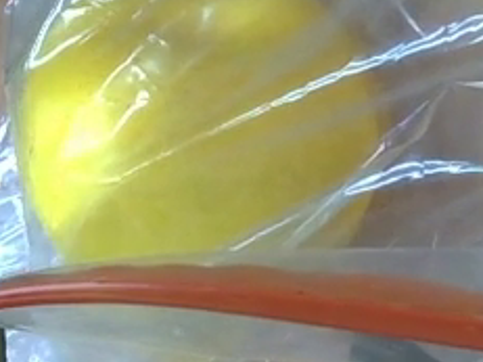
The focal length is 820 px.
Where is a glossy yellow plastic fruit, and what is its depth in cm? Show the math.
Location: (195, 109)
Endpoints: (16, 135), (367, 76)
Size in the image = √((367 - 16)² + (135 - 76)²) = 356 px
Actual size ≈ 7.1 cm
Depth = focal length × actual size / size in the image = 820 × 7.1 / 356 = 16.4 cm
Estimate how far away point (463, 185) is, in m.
0.173
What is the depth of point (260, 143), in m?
0.152
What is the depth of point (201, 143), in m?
0.152
